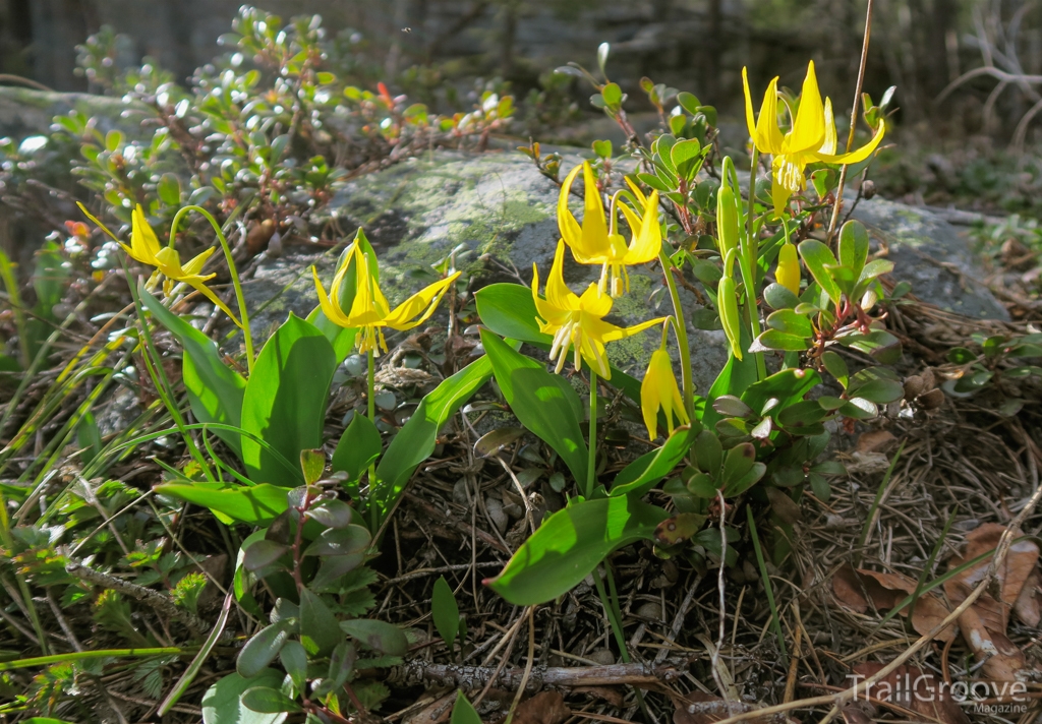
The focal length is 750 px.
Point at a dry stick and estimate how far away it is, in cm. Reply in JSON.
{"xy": [535, 676], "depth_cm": 39.9}
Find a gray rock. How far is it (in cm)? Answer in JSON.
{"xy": [528, 235], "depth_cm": 63.5}
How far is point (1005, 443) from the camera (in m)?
0.570
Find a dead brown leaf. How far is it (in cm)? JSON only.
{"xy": [888, 597], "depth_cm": 46.2}
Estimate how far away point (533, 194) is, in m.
0.686
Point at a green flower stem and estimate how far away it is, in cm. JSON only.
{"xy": [750, 264], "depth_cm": 41.3}
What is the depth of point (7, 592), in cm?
44.9
